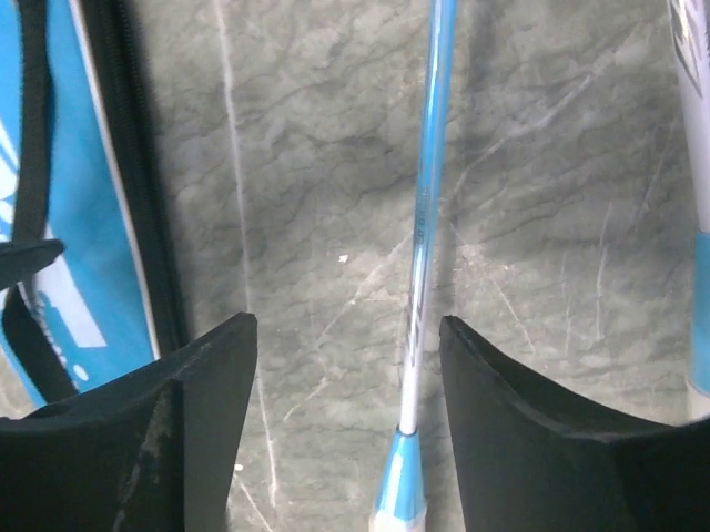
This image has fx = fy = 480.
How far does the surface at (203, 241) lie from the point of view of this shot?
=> about 22.5 centimetres
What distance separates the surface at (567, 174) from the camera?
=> about 14.9 centimetres
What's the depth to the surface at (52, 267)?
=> about 26.5 centimetres
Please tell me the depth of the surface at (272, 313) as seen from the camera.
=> about 22.6 centimetres
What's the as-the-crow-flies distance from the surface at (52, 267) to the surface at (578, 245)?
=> about 26.3 centimetres
